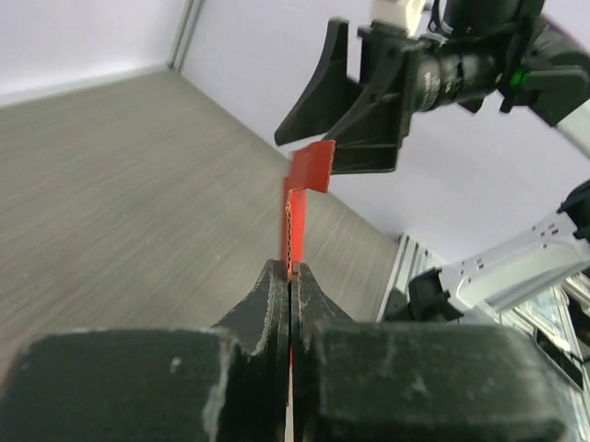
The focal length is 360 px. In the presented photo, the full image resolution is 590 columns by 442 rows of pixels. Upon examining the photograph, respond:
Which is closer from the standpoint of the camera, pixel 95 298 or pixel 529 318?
pixel 95 298

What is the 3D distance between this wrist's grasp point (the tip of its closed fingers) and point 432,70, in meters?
0.236

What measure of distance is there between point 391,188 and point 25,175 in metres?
0.709

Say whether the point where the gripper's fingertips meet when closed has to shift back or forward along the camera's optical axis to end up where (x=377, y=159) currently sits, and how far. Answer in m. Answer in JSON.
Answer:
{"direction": "forward", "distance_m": 0.154}

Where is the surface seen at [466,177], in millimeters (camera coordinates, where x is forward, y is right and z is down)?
(788, 372, -100)

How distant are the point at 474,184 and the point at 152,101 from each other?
71.3 cm

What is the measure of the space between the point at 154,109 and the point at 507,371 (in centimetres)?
81.3

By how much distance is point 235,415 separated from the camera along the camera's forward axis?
4.3 centimetres

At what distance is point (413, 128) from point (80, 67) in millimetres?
679

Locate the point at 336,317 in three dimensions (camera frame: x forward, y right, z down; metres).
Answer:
(0.085, 0.009, 0.022)

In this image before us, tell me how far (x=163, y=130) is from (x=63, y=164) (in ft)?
0.699

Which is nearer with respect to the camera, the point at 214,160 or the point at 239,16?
the point at 214,160

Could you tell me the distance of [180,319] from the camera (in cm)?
48.3

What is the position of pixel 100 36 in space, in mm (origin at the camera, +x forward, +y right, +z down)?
(678, -371, -354)

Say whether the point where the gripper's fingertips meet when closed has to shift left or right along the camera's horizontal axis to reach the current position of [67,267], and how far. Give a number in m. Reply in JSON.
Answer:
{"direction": "left", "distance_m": 0.284}

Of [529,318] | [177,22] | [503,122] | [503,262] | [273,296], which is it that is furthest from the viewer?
[529,318]

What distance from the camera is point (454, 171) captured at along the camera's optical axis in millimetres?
792

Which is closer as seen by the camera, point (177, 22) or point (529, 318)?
point (177, 22)

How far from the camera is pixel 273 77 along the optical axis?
841mm

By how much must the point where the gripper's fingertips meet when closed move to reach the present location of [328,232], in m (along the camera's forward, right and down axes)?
(0.615, 0.072, 0.002)

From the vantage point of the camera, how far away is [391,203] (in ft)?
2.904

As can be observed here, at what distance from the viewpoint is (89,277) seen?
0.458 m

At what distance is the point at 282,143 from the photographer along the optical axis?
1.145ft

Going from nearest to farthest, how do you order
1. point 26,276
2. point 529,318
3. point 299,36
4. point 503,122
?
point 26,276 < point 503,122 < point 299,36 < point 529,318

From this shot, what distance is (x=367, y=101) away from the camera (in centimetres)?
26.9

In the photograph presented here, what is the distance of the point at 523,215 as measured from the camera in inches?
30.85

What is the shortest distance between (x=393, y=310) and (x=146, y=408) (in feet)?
2.306
